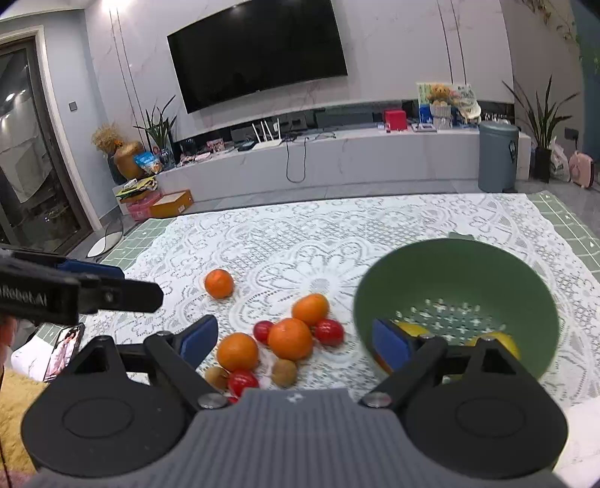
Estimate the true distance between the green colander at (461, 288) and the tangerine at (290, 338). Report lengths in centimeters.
Roughly 20.5 cm
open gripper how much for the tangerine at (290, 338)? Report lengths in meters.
Roughly 0.045 m
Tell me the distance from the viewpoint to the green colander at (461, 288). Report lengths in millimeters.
Roughly 288 mm
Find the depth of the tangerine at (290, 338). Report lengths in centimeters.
Roughly 27.6 cm
